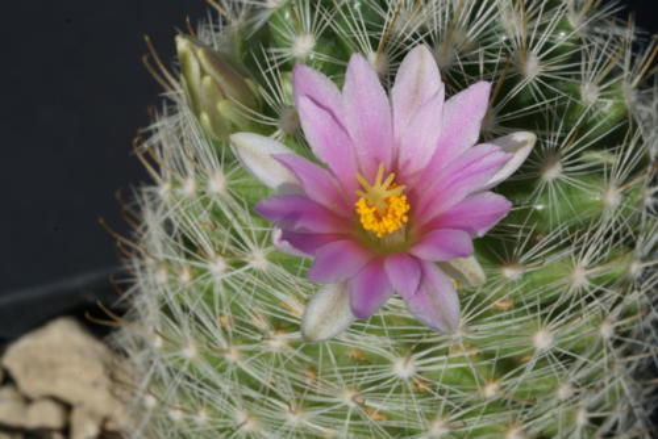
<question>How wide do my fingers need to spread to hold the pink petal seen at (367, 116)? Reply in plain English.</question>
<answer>The pink petal seen at (367, 116) is roughly 0.4 cm across.</answer>
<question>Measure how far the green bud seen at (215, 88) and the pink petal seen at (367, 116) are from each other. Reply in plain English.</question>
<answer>The actual distance between the green bud seen at (215, 88) and the pink petal seen at (367, 116) is close to 1.8 cm.</answer>
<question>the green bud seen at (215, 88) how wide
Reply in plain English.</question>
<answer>Measured across, the green bud seen at (215, 88) comes to 0.6 cm.</answer>
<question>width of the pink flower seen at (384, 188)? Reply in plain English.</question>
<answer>To grasp the pink flower seen at (384, 188), the gripper must open about 2.5 cm.</answer>
